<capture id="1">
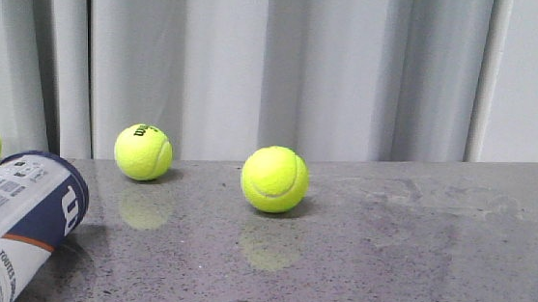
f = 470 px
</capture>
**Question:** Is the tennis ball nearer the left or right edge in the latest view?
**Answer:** left

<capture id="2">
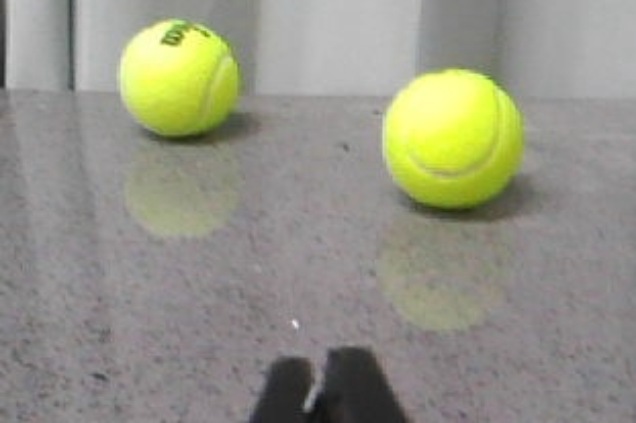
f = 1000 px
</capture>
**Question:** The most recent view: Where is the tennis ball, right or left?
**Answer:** right

